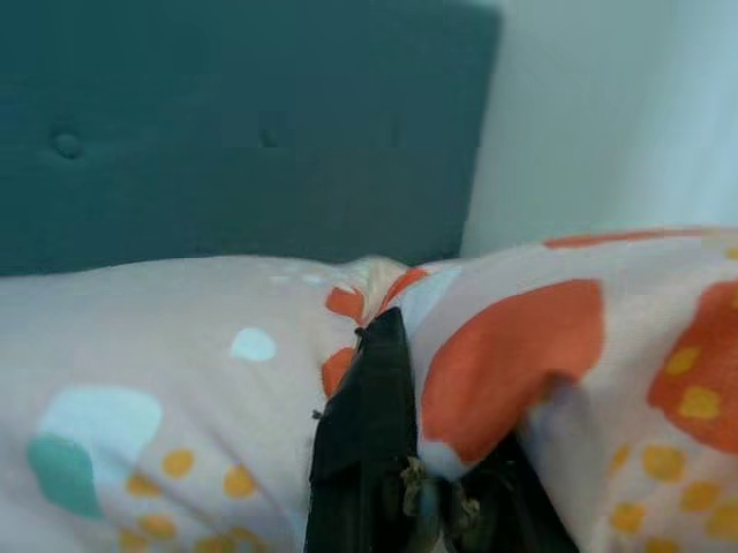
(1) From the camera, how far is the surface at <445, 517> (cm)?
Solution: 6.1 centimetres
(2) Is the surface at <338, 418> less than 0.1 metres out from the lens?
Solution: yes
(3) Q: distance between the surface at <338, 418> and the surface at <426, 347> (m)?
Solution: 0.019 metres
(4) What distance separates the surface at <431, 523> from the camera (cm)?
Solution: 6.0 centimetres
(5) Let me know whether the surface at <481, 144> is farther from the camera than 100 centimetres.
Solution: no
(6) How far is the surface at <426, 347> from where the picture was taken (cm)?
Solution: 7.8 centimetres
